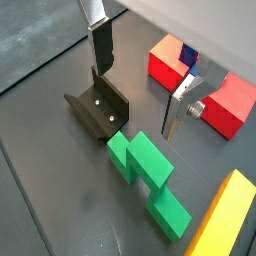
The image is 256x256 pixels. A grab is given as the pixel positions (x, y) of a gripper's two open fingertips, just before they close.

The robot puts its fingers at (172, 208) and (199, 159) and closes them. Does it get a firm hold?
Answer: No

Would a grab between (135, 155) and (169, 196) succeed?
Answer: No

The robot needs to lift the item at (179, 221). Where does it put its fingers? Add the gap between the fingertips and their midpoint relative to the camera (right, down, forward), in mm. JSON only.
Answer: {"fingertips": [[127, 184], [164, 154]], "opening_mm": 69, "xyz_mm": [32, 47, 236]}

